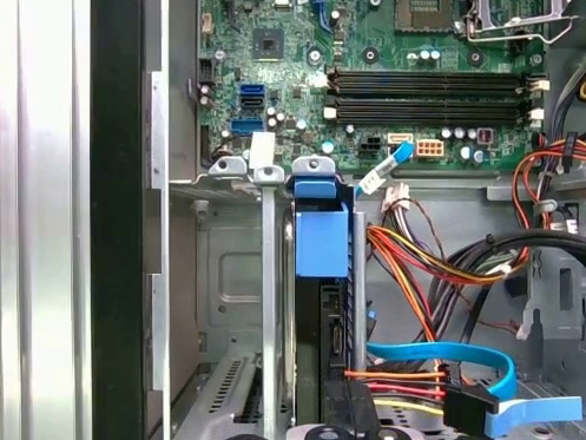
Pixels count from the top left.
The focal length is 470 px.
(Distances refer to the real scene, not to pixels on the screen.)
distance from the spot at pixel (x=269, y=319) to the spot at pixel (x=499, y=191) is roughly 22 cm
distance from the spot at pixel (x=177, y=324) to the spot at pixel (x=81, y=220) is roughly 13 cm
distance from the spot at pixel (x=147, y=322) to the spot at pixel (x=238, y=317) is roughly 17 cm
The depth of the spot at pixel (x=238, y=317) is 34 cm.
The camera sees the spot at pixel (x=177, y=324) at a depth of 28 cm.
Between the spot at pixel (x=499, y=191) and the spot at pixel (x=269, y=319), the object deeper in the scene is the spot at pixel (x=499, y=191).
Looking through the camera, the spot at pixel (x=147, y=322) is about 18 cm away.
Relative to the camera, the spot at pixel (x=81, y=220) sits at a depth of 35 cm.
